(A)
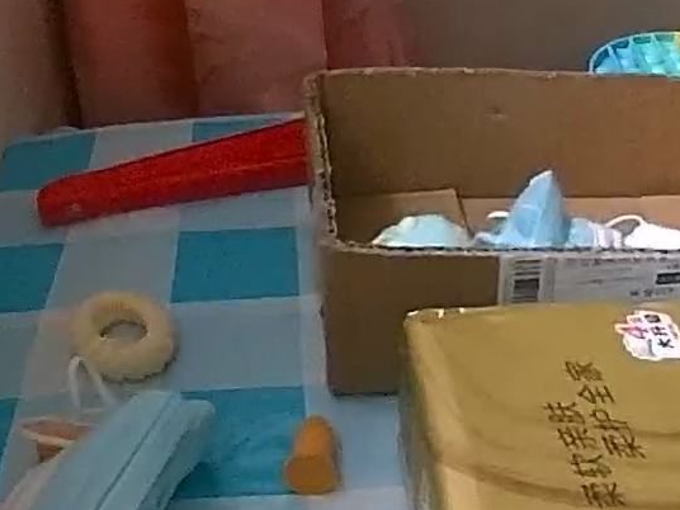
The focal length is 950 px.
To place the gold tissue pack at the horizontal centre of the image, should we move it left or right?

left

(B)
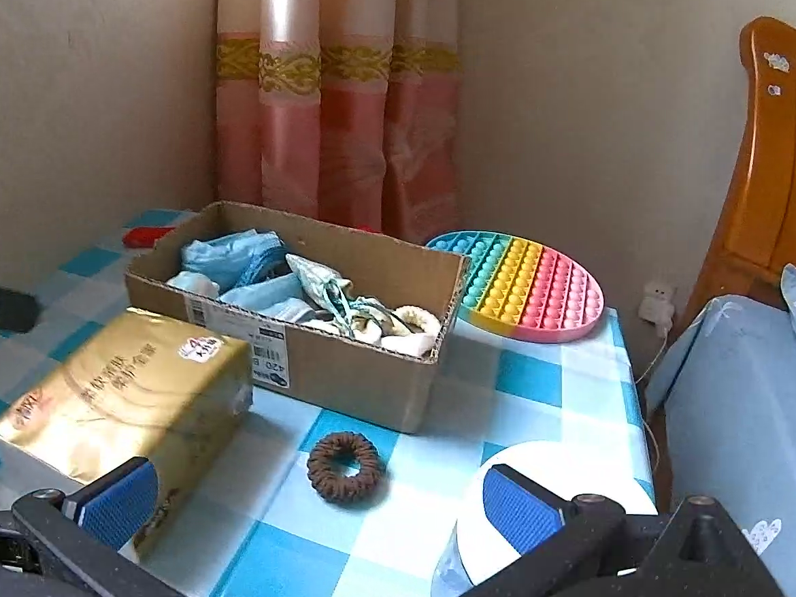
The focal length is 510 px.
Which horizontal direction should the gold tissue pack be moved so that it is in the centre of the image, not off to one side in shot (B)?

right

